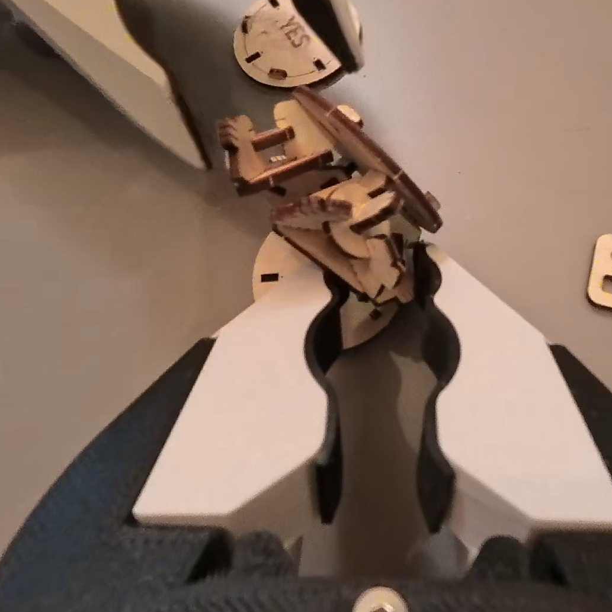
Q: Of point (558, 537) and point (1, 513), which is a longer way from the camera?
A: point (1, 513)
Q: Point (387, 574) closer than point (150, 528)? True or false?
A: false
Q: Report the depth value at point (569, 369).
A: 8.1 centimetres
